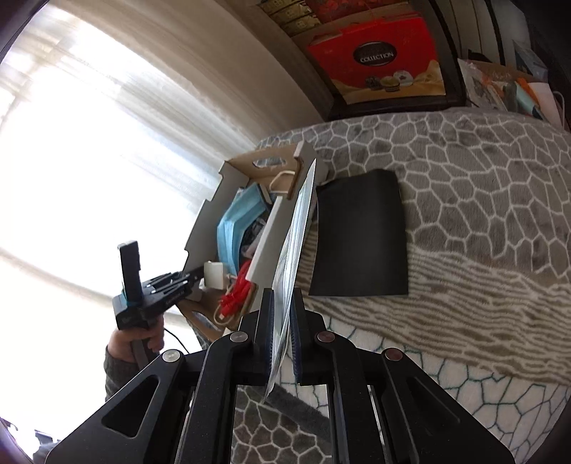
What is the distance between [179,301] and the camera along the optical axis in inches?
11.12

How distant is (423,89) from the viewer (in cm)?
40.3

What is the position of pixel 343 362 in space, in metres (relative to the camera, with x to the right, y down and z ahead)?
(0.021, 0.040, 0.061)

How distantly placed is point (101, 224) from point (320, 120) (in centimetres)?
66.8

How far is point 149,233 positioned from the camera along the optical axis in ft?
1.71

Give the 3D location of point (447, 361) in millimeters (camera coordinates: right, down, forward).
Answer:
(139, 103, 121)

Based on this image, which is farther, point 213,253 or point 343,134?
point 213,253

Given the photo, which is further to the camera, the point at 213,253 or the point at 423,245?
the point at 213,253

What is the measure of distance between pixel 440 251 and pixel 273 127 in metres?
0.47

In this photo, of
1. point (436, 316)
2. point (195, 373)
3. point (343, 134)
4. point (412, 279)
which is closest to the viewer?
point (195, 373)

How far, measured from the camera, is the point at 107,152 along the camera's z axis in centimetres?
36.5

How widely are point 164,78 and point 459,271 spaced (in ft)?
1.76

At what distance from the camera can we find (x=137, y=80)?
11.41 inches

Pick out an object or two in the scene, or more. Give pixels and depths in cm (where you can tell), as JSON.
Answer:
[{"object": "clear plastic pouch", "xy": [296, 228]}, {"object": "black pouch", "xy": [360, 239], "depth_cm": 21.9}, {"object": "red gift box", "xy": [378, 61], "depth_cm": 38.5}]

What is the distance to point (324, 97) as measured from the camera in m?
0.63

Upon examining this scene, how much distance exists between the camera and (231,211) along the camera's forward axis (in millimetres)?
328

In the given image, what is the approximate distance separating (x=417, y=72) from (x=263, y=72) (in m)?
0.40

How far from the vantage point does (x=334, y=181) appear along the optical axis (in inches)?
10.23
